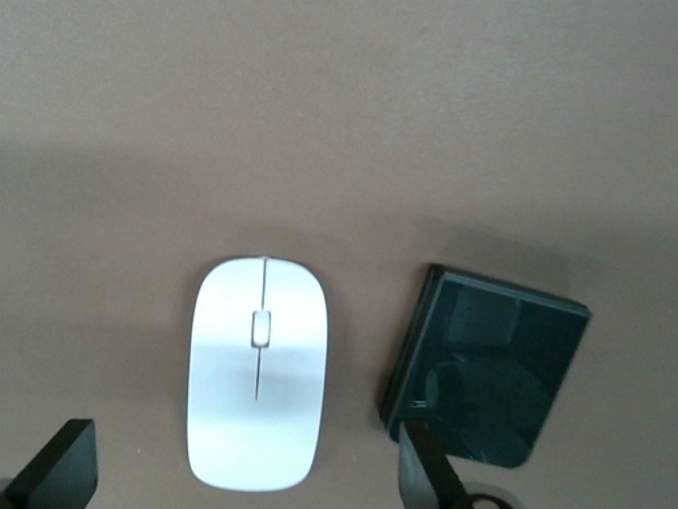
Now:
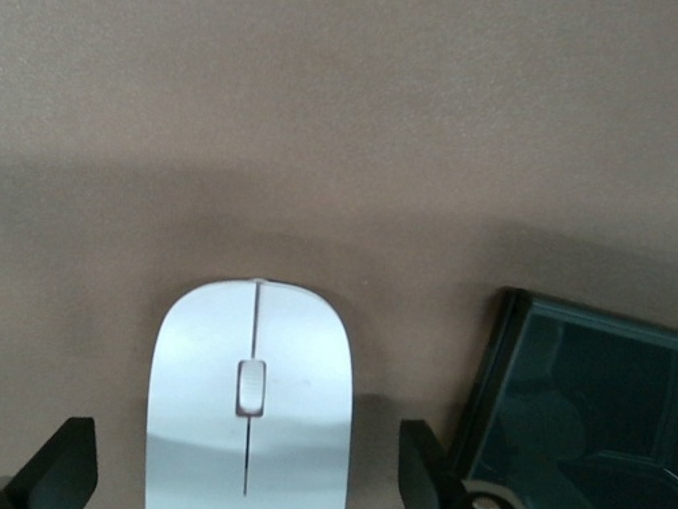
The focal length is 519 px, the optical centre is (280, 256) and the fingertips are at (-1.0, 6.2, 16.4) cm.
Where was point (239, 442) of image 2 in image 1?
[253, 365]
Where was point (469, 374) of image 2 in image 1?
[404, 322]
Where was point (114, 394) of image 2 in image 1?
[159, 337]
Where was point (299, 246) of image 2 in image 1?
[291, 234]
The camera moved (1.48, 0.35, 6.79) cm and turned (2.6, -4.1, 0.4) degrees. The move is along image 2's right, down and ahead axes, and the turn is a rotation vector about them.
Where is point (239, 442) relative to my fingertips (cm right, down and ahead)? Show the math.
In image 1: (253, 365)
Lens distortion: small
With the camera's turn undone = (253, 365) rotated by (-2.6, 4.1, -0.4) degrees = (291, 390)
Parallax in x = 291 - 239 = 52 px
Pixels from centre = 291 - 280 = 11 px
Depth = (focal length * move right - pixels from centre * move ahead) / parallax = (519 * 1.48 - 11 * 6.79) / 52 = (768.12 - 74.69) / 52 = 693.43 / 52 = 13.3 cm
Right of the camera = (x - centre x) * depth / focal length = (239 - 280) * 13.3 / 519 = -1.1 cm
Down from the camera = (y - centre y) * depth / focal length = (442 - 256) * 13.3 / 519 = 4.8 cm
From the fingertips = (right, down, depth) - fingertips = (-1.1, 4.8, 13.3) - (-1.0, 6.2, 16.4) = (-0.1, -1.4, -3.1) cm
If I closed now, would that point be between the fingertips? maybe
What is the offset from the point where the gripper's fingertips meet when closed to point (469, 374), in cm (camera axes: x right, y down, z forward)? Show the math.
In image 1: (404, 322)
Lens distortion: small
With the camera's turn undone = (404, 322) rotated by (-2.6, 4.1, -0.4) degrees = (446, 347)
Parallax in y = 347 - 374 = -27 px
Pixels from centre = 347 - 256 = 91 px
Depth = (focal length * move down - pixels from centre * move ahead) / parallax = (519 * 0.35 - 91 * 6.79) / (-27) = (181.65 - 617.89) / (-27) = -436.24 / (-27) = 16.2 cm
Right of the camera = (x - centre x) * depth / focal length = (469 - 280) * 16.2 / 519 = 5.9 cm
Down from the camera = (y - centre y) * depth / focal length = (374 - 256) * 16.2 / 519 = 3.7 cm
From the fingertips = (right, down, depth) - fingertips = (5.9, 3.7, 16.2) - (-1.0, 6.2, 16.4) = (6.9, -2.5, -0.2) cm
If I closed now, would that point be between the fingertips? no
